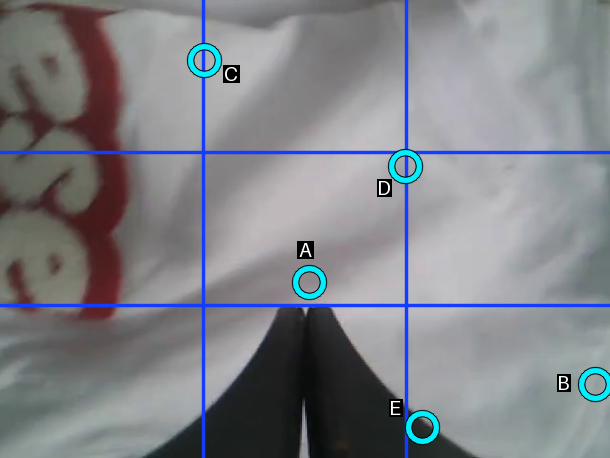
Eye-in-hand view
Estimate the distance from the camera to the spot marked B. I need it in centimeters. ~17.7 cm
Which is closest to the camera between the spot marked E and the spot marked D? the spot marked E
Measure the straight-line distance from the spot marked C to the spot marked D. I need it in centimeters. ~9.6 cm
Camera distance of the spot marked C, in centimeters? ~20.1 cm
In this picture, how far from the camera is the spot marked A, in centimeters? ~19.5 cm
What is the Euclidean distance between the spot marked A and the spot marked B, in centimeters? ~11.4 cm
